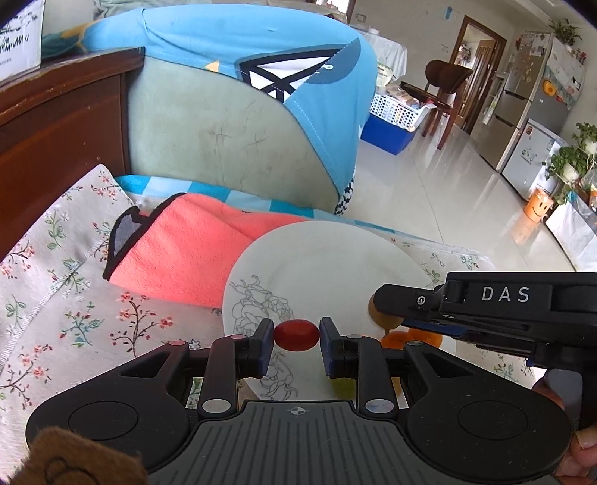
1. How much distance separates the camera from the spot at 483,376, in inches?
About 2.5 in.
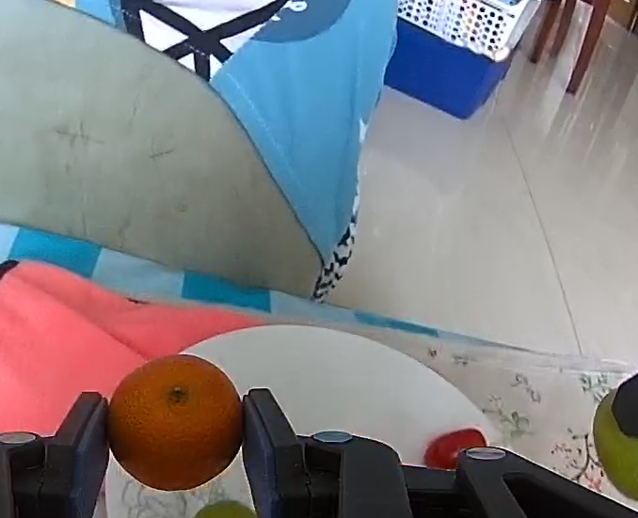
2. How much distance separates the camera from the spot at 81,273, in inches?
About 16.1 in.
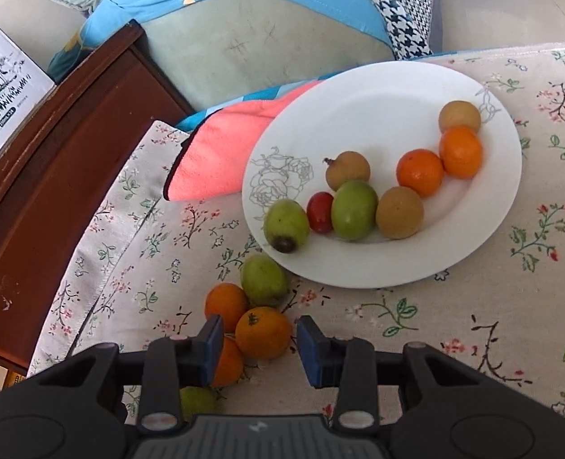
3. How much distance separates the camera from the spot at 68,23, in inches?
About 23.3 in.
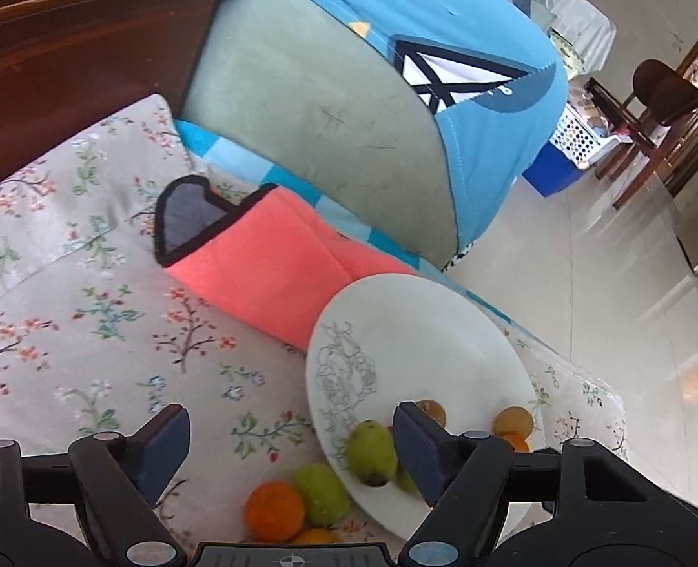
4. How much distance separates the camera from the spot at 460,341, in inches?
About 14.8 in.
